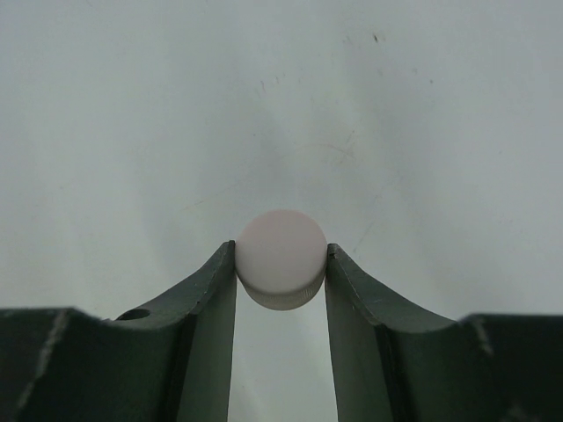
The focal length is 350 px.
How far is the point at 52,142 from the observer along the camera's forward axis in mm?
359

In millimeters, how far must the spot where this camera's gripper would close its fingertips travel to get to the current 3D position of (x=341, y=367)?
60

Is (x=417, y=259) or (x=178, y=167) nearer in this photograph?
(x=417, y=259)

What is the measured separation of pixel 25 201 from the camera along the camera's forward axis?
0.365m

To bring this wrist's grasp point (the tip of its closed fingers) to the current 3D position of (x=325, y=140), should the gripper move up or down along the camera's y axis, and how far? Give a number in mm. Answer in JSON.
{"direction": "up", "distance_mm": 81}

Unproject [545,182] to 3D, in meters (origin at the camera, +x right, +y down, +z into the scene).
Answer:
(0.207, -0.025, 0.271)

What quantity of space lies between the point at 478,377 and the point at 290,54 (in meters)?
0.319

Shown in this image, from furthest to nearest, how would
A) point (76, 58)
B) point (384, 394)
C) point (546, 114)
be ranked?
point (76, 58)
point (546, 114)
point (384, 394)

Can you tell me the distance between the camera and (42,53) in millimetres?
364

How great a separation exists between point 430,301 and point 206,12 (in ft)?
1.095

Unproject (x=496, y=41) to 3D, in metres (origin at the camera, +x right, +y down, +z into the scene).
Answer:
(0.173, -0.141, 0.279)

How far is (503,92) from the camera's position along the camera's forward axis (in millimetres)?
277

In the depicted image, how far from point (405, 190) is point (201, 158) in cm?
18.7

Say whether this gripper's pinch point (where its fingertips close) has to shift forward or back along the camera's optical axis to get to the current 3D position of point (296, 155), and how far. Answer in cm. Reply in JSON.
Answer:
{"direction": "forward", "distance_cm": 15.9}

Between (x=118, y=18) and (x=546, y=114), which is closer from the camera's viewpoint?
(x=546, y=114)

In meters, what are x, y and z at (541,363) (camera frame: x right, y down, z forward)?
(0.023, 0.014, 0.031)

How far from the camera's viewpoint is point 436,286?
285mm

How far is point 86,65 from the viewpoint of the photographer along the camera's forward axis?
353 mm

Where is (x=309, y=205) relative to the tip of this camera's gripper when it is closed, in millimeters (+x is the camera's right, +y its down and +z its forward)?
(22, -24, 156)

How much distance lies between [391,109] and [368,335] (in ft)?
0.867

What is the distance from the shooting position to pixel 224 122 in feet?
1.055

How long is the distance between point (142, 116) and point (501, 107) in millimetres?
325

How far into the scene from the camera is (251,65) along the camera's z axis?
12.51 inches

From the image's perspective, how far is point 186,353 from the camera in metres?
0.063

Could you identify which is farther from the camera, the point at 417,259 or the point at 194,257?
the point at 194,257

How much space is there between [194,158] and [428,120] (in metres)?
0.212

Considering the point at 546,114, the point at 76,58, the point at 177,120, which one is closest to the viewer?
the point at 546,114
